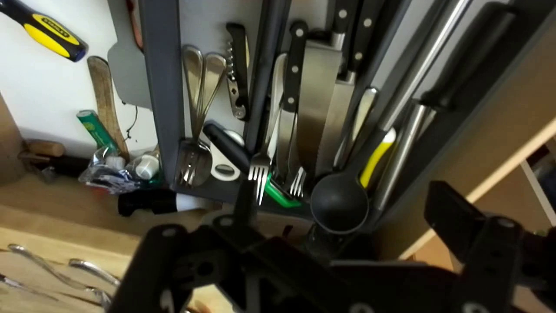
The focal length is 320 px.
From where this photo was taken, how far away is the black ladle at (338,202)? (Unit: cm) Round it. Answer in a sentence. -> The estimated depth of the black ladle at (338,202) from the camera is 47 centimetres.
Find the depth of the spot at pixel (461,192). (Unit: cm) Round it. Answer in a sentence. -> The spot at pixel (461,192) sits 35 centimetres from the camera.
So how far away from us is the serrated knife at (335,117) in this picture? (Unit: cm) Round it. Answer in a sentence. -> The scene depth at the serrated knife at (335,117) is 38 centimetres.
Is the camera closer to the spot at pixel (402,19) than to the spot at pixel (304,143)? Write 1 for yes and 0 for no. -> 1
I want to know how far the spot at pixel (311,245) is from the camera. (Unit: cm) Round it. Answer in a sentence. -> Along the camera's viewing axis, the spot at pixel (311,245) is 51 centimetres out.
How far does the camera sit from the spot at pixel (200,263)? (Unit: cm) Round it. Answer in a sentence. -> The spot at pixel (200,263) lies at roughly 11 centimetres from the camera.
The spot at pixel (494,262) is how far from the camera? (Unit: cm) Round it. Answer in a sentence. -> Along the camera's viewing axis, the spot at pixel (494,262) is 9 centimetres out.
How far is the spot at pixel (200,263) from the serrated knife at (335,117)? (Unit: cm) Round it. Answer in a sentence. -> Between the spot at pixel (200,263) and the serrated knife at (335,117), the distance is 30 centimetres.
